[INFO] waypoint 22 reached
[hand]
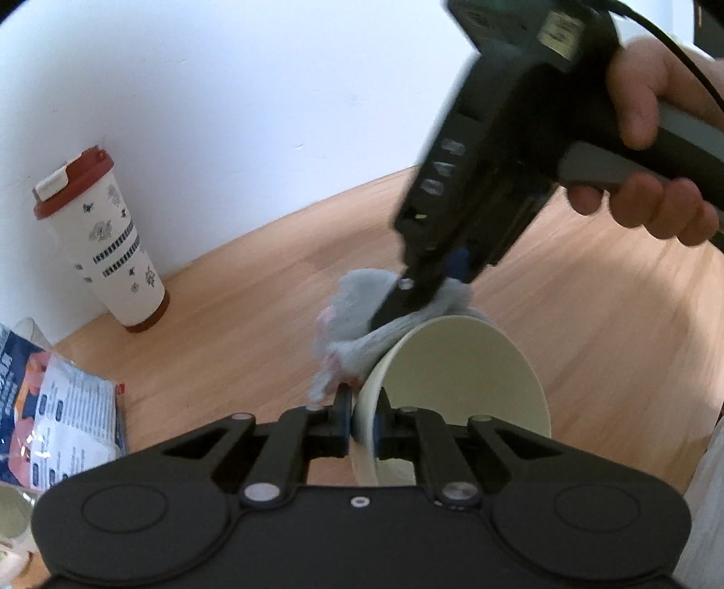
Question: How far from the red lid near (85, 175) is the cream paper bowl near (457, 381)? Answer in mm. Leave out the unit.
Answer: 299

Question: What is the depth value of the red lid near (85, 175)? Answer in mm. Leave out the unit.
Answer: 184

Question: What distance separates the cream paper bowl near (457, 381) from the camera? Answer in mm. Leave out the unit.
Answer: 161

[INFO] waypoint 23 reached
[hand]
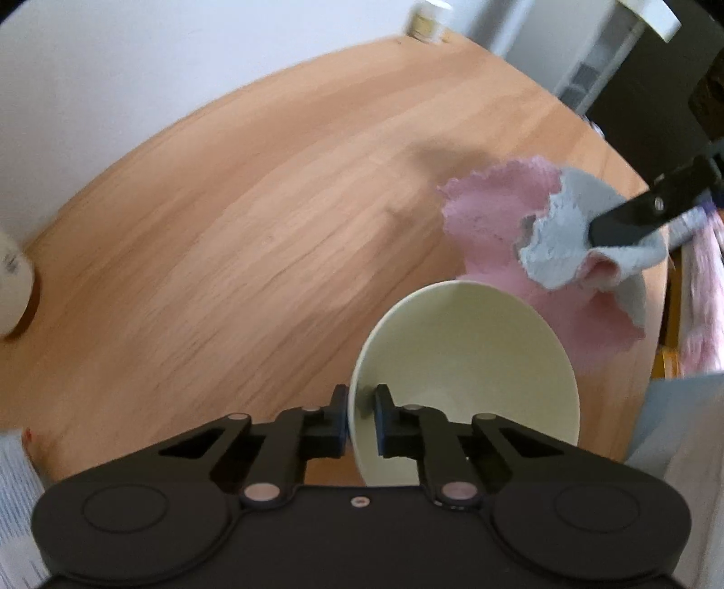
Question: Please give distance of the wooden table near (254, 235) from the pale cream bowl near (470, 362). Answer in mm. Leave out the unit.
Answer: 147

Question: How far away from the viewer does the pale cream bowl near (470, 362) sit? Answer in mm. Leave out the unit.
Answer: 162

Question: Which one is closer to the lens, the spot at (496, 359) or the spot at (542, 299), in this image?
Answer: spot at (496, 359)

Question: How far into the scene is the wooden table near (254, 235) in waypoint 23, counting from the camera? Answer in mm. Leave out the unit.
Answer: 202

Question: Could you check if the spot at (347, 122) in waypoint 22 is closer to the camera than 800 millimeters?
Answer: Yep.

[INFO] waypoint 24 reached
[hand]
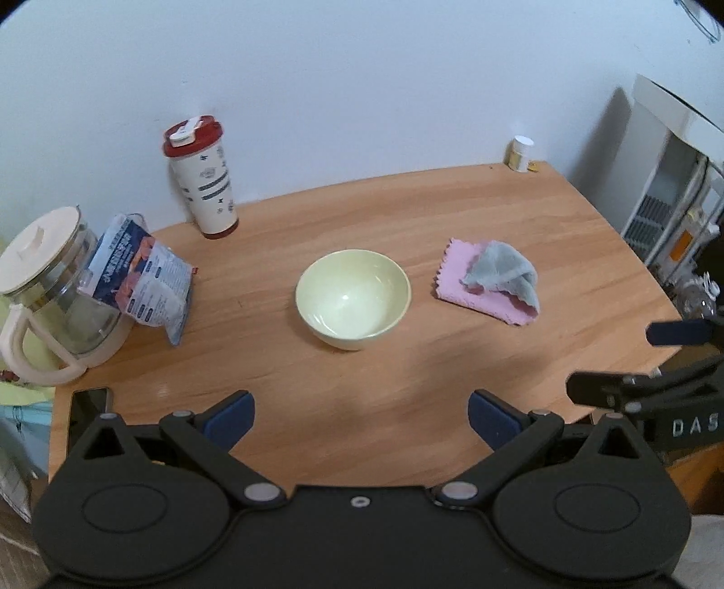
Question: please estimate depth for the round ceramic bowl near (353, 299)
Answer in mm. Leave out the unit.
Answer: 383

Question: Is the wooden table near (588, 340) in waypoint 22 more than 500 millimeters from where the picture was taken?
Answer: Nope.

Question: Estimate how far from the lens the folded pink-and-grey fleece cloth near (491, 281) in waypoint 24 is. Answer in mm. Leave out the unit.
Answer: 406

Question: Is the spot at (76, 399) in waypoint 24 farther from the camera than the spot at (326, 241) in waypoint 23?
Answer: Yep.

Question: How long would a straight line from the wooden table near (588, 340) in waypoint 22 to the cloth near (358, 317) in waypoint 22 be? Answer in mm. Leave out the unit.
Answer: 201

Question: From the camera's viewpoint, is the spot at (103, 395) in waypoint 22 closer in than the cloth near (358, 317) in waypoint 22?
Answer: Nope.

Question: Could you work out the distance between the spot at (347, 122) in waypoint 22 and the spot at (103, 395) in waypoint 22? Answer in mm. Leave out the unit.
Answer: 386

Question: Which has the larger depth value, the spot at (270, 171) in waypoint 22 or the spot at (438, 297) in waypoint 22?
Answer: spot at (270, 171) in waypoint 22

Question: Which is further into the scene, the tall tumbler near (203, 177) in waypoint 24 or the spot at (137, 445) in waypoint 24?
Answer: tall tumbler near (203, 177) in waypoint 24

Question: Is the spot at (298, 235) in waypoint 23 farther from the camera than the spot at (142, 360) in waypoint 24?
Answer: Nope.

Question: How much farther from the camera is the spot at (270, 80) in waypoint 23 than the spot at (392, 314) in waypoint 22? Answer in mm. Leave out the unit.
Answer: 113

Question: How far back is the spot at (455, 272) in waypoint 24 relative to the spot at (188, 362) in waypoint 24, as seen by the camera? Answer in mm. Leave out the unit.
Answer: 57

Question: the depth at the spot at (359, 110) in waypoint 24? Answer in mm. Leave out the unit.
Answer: 463

